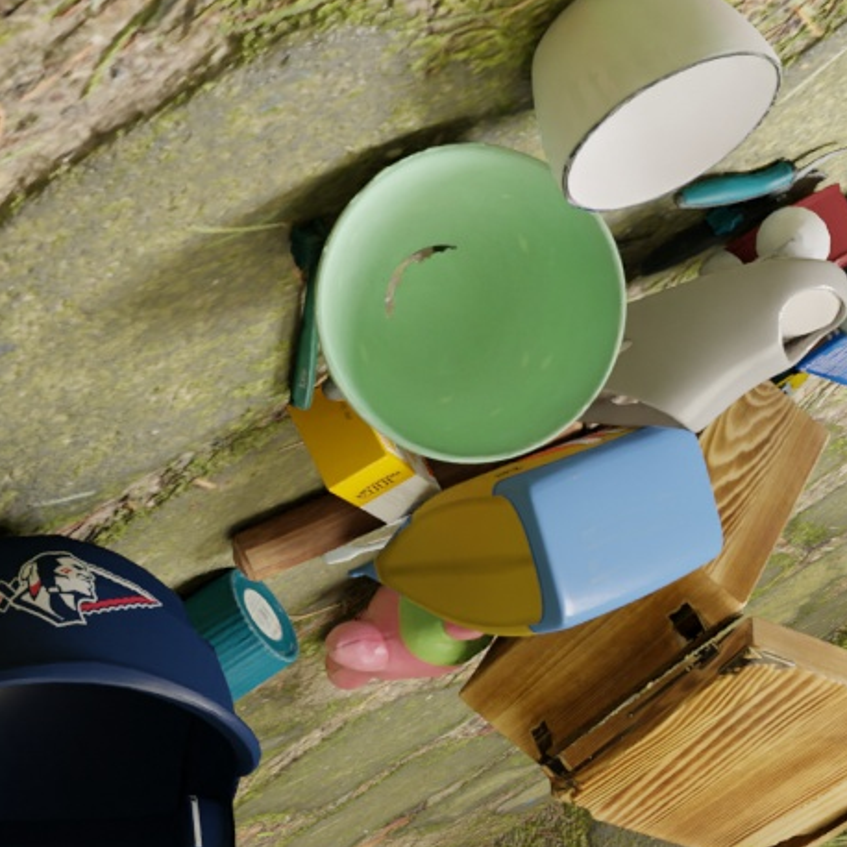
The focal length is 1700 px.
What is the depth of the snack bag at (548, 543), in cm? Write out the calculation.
Edges: (382, 583), (709, 470)
Physical size across the line of sight ≈ 22.6 cm
Apparent size = √((709 - 382)² + (583 - 470)²) = 346 px
Depth = focal length × physical size / apparent size = 1700 × 22.6 / 346 = 111.0 cm
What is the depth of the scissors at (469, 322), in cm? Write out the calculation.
Edges: (315, 320), (625, 320)
Physical size across the line of sight ≈ 17.7 cm
Apparent size = 625 - 315 = 310 px
Depth = focal length × physical size / apparent size = 1700 × 17.7 / 310 = 97.1 cm
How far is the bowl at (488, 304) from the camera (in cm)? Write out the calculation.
Edges: (470, 144), (470, 464)
Physical size across the line of sight ≈ 15.7 cm
Apparent size = 464 - 144 = 320 px
Depth = focal length × physical size / apparent size = 1700 × 15.7 / 320 = 83.4 cm
